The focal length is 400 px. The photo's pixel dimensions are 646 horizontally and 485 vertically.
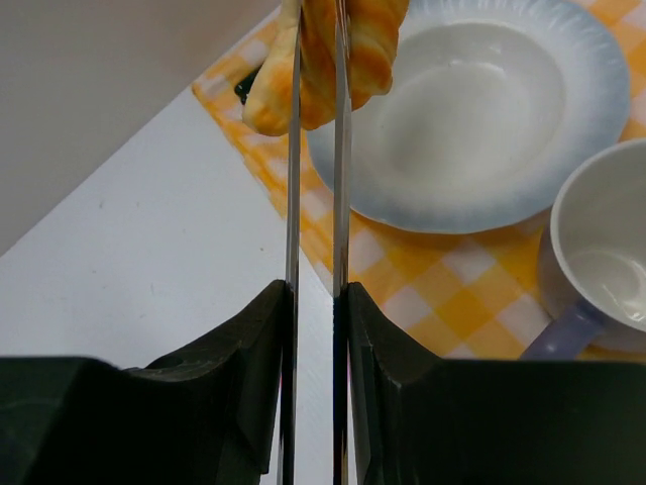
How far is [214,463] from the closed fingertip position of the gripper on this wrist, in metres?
0.09

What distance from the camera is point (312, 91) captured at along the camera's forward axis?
0.602ft

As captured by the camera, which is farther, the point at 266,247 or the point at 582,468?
the point at 266,247

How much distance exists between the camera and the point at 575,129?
0.24 meters

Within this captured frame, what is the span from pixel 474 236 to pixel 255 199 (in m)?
0.18

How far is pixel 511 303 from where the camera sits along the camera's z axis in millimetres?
244

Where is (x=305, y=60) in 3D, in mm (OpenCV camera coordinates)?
(-12, -80, 176)

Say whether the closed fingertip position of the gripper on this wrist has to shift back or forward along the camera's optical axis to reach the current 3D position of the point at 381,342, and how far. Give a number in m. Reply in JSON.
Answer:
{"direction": "back", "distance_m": 0.062}

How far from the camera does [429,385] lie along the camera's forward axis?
1.37 inches

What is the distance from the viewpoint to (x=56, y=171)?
1.319 feet

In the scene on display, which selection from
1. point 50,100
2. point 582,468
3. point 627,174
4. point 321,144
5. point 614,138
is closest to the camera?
point 582,468

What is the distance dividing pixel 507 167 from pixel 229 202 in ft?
0.74

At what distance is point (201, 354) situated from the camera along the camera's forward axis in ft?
0.26

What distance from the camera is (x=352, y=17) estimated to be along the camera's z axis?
17.6 cm

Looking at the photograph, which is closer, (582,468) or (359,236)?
(582,468)

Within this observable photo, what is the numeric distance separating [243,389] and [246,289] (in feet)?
0.80

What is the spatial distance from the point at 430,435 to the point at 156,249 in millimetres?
367

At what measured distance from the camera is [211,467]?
0.217ft

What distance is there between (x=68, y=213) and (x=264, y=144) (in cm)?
23.9

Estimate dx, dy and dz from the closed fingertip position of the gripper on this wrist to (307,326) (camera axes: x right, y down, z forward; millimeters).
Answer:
(-12, 44, 139)

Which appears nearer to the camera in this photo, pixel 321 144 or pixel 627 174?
pixel 627 174

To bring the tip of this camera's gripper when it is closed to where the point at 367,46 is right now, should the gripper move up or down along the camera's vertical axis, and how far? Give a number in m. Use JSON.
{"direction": "up", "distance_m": 0.107}

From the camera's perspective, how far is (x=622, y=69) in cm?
23.9

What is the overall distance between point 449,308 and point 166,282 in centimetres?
23.8

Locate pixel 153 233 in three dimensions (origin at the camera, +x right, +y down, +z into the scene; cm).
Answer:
(-16.6, -0.5, 36.8)

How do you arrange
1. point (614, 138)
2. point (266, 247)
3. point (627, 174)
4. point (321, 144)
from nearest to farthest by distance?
1. point (627, 174)
2. point (614, 138)
3. point (321, 144)
4. point (266, 247)

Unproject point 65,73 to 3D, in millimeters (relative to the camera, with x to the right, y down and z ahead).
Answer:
(-241, -150, 353)
